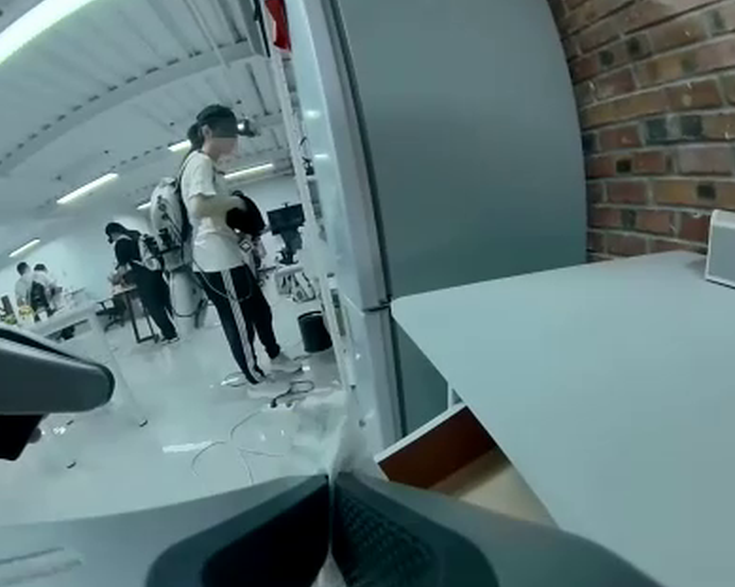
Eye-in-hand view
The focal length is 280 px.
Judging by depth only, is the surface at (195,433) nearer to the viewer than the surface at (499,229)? no
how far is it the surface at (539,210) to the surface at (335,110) ~41.9 cm
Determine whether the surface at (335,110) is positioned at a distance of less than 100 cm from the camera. yes
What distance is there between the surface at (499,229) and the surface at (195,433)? ~152.9 cm
